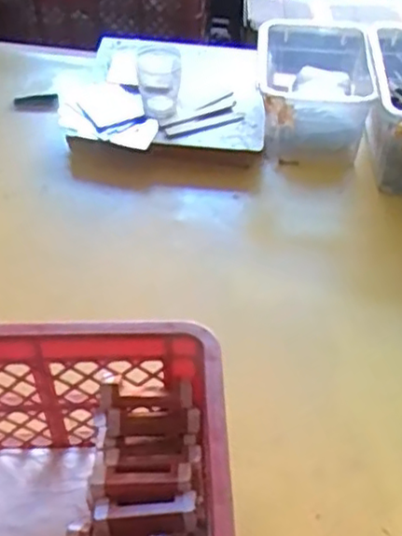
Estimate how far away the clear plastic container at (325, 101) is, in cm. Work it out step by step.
Edge pixels: (316, 20), (316, 162)
Physical size ≈ 22.3 cm
Size in pixels = 162 − 20 = 142 px
Focal length ≈ 650 px
Distance from the camera = focal length × physical size ÷ size in pixels = 650 × 22.3 ÷ 142 = 102.1 cm
